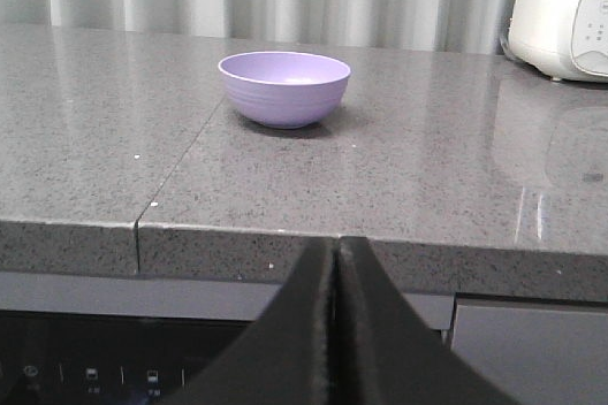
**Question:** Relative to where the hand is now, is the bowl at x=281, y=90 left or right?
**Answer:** left

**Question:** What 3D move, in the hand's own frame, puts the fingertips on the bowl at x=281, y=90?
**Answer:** left 1.9 inches, then down 3.1 inches, then forward 15.9 inches

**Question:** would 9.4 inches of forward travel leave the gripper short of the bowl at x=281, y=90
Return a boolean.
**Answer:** true

